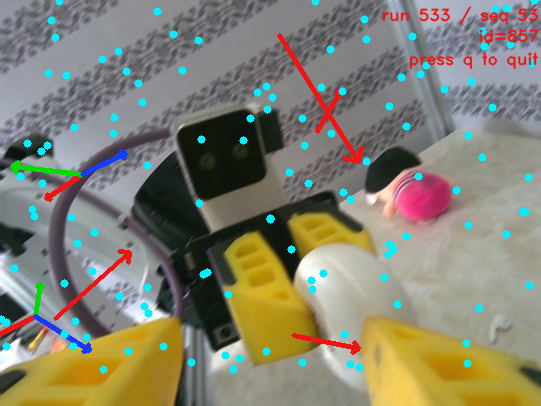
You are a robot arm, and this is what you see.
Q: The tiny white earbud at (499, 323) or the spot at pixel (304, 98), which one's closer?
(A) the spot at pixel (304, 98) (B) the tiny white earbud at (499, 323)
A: B
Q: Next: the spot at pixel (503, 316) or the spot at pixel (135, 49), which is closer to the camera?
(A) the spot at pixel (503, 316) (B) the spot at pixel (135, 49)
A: A
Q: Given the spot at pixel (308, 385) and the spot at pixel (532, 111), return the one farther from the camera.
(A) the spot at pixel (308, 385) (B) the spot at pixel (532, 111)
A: B
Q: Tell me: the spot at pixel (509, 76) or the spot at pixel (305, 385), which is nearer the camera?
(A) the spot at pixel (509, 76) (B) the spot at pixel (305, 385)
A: B
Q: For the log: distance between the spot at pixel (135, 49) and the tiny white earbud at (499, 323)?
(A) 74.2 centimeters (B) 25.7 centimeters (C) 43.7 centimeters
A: A
